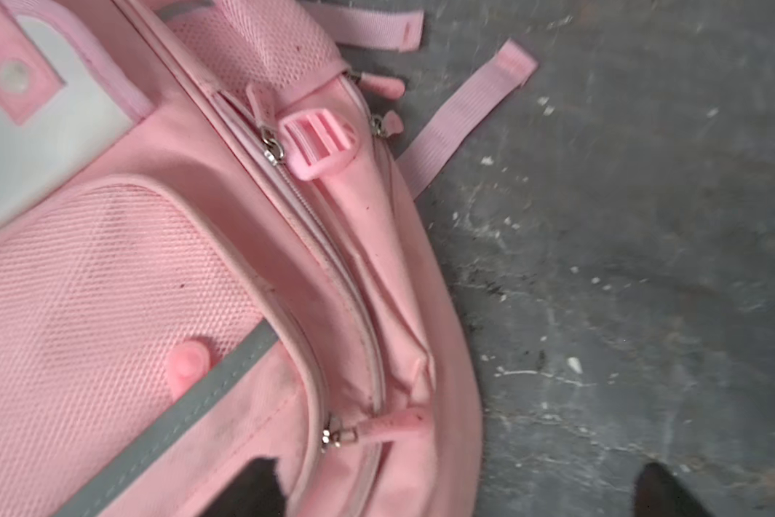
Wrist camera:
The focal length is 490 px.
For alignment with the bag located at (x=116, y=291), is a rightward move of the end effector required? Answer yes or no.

No.

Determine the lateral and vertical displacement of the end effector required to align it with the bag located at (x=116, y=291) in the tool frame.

131 mm left, 27 mm down.

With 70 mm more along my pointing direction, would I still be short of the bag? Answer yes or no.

Yes.

